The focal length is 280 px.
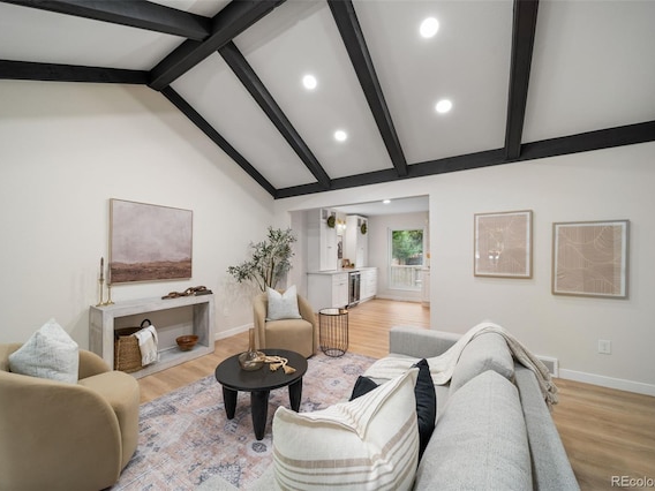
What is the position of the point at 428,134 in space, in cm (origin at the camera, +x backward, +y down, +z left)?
(-352, -136, -123)

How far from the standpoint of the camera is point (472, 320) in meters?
3.62

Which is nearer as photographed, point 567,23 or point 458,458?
point 458,458

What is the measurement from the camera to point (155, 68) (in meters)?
3.31

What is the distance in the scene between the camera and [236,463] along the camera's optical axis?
1.80 meters

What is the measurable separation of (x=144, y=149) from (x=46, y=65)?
107 centimetres

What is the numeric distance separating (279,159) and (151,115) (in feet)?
5.93

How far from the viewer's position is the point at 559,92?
2773 millimetres

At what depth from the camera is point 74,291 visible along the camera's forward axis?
2854 mm

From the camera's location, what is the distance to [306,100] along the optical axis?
3449mm

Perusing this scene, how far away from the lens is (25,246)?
2.53 metres

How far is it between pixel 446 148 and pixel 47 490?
449cm

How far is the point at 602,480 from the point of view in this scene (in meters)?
1.80

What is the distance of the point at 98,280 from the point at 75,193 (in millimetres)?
959

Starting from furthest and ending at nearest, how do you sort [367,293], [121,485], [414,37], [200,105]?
[367,293], [200,105], [414,37], [121,485]

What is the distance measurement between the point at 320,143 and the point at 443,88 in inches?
67.2

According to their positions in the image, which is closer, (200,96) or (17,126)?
(17,126)

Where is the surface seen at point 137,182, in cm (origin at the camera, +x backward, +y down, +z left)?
(-338, -77, 233)

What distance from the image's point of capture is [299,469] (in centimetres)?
72

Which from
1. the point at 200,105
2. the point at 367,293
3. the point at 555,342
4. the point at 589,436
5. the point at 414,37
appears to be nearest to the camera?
the point at 589,436

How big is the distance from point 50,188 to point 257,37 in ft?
8.40

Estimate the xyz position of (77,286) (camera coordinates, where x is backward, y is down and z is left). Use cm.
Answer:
(-288, 43, 263)
